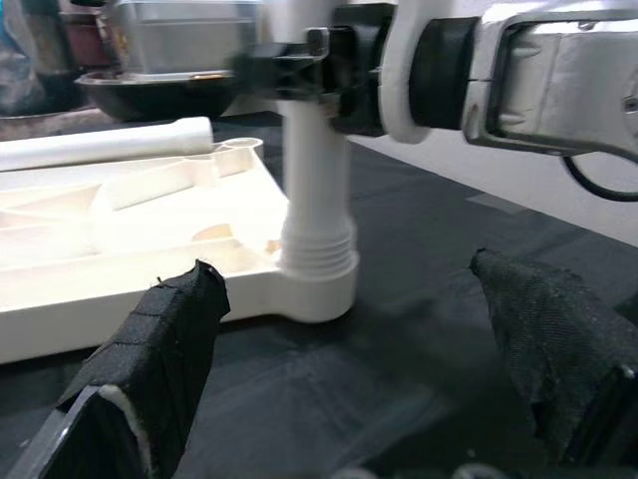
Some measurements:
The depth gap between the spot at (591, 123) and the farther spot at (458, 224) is 267 mm.
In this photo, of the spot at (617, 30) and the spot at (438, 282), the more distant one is the spot at (438, 282).
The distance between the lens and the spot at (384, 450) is 178 mm.
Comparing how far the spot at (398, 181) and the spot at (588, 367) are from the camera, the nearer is the spot at (588, 367).
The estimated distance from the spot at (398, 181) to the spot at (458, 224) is 139 mm.
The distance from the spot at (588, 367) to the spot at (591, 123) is 107 mm.
